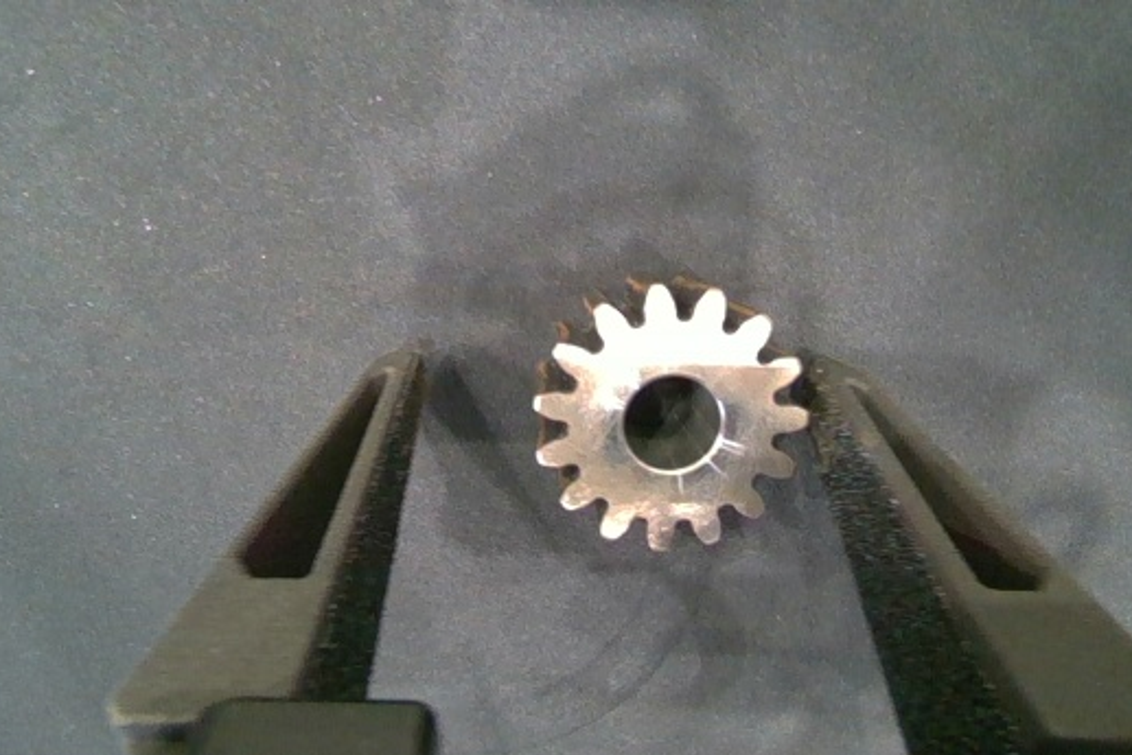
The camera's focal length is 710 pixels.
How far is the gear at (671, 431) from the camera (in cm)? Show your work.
True size ≈ 3.8 cm
Endpoints: (665, 284), (676, 527)
Size in the image = √((676 - 665)² + (527 - 284)²) = 243 px
Depth = focal length × true size / size in the image = 710 × 3.8 / 243 = 11.1 cm
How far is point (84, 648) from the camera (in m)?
0.139
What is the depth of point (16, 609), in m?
0.136
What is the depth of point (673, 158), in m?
0.122
